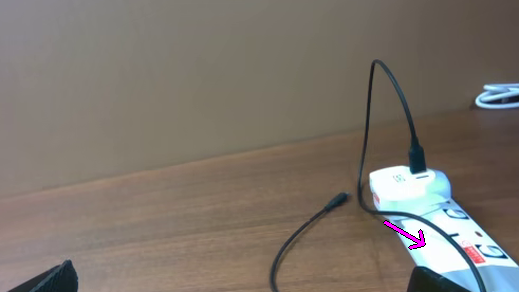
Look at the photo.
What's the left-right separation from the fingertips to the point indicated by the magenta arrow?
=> right 6.4 inches
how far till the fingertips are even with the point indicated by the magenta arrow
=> approximately 6.9 inches
